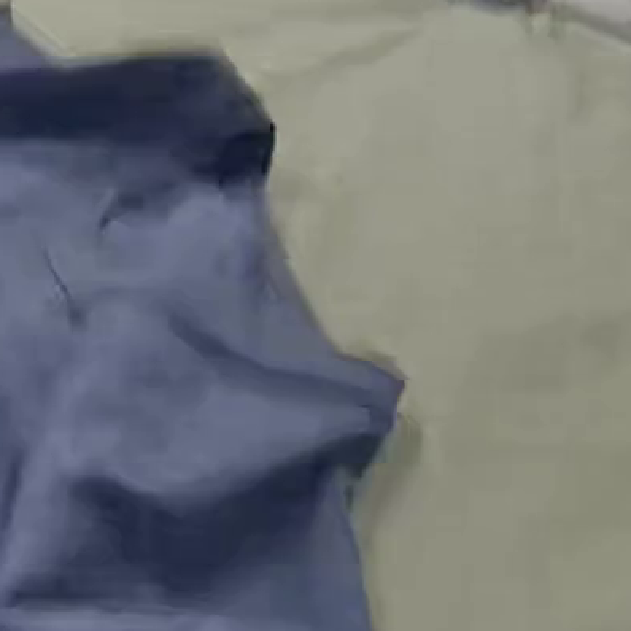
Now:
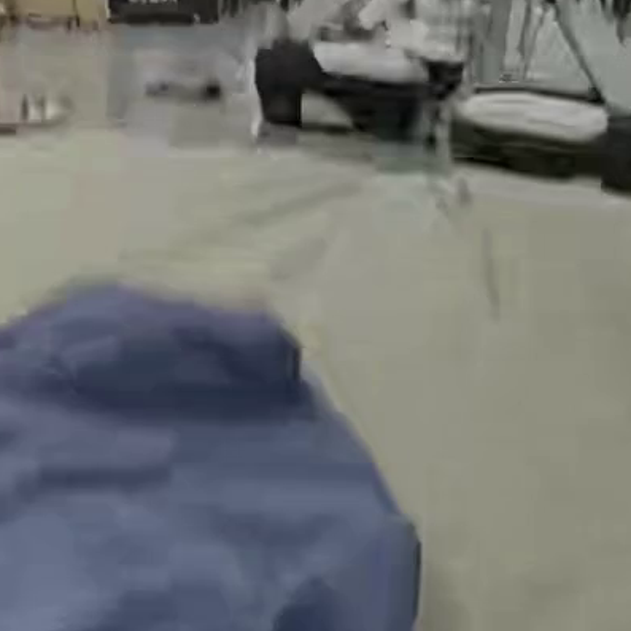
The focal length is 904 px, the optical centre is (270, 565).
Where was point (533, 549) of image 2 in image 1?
[616, 298]
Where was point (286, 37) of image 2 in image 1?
out of view
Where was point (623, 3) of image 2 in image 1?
out of view
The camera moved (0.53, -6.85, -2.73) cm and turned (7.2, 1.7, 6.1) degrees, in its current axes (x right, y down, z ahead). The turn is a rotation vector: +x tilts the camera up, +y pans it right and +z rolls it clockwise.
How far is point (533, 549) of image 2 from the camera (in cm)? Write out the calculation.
Match in image 1: (616, 298)
Lens distortion: too large to triangulate
Depth by eye ≈ 37.1 cm
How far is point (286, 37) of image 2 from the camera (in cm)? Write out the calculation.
Match in image 1: out of view, so can't triangulate
Depth by eye ≈ 330.9 cm
